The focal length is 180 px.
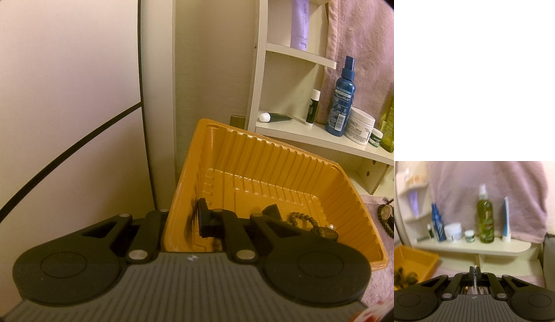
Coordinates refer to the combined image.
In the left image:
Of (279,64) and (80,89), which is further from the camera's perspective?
(279,64)

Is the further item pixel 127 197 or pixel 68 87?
pixel 127 197

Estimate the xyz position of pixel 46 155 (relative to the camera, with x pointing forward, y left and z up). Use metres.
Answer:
(0.162, 0.170, 0.002)

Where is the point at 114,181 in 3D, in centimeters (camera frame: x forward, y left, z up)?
(30.9, 14.3, -4.5)

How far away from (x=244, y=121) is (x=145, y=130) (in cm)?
22.0

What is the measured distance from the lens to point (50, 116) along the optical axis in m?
0.159

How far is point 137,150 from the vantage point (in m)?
0.374

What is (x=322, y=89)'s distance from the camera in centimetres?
27.5

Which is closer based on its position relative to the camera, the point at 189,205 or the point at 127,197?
the point at 189,205

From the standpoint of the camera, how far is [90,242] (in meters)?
0.061

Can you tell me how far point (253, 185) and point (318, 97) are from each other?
0.199 m

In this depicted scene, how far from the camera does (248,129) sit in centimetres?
28.0

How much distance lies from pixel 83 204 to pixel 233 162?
0.236 m

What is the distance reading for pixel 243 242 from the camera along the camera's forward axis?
0.215 ft

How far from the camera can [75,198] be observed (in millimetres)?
216

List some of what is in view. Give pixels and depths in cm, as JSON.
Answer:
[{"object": "wall", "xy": [69, 99], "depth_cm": 18.1}, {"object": "orange tray", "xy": [271, 171], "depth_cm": 26.6}]

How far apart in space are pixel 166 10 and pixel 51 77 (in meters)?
0.231

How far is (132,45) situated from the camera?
10.70 inches
